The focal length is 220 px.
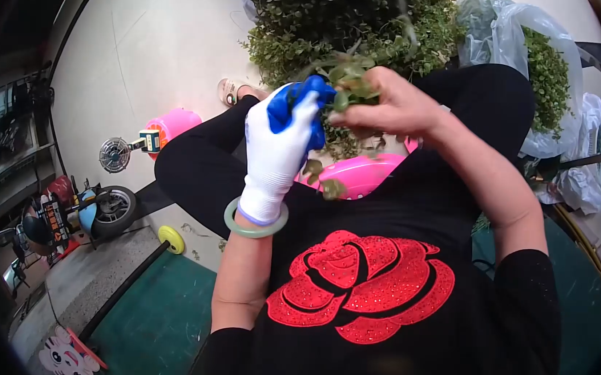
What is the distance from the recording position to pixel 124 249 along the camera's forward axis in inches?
38.10

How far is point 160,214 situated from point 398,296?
4.396 ft

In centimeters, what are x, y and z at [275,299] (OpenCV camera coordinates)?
(-2.7, 12.0, 21.7)

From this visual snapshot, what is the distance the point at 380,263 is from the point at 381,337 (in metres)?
0.079

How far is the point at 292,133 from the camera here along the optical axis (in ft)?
0.620

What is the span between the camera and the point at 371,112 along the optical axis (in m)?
0.194

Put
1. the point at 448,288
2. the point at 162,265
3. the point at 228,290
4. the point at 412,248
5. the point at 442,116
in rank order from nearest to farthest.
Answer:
the point at 448,288 < the point at 442,116 < the point at 412,248 < the point at 228,290 < the point at 162,265

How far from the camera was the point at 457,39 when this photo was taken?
46.7 cm

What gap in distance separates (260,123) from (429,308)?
0.746 ft

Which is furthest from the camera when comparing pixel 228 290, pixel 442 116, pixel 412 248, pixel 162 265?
pixel 162 265

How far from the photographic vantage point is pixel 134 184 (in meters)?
1.101

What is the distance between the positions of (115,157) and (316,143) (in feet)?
2.142

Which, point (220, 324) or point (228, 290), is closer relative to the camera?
point (220, 324)

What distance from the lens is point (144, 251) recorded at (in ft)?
3.582

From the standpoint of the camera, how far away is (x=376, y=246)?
236mm

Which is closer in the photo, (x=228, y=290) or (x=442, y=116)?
(x=442, y=116)

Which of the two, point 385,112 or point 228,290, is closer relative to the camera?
point 385,112

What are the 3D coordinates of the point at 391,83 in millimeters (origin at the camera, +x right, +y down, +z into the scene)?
(86, -98, 182)

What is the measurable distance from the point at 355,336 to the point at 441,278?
0.312ft

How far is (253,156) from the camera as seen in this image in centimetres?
20.8

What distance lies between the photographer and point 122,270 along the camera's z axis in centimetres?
90.1

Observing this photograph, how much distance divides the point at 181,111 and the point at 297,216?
2.338 ft

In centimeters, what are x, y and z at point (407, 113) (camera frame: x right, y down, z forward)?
(10.1, -7.0, 18.6)
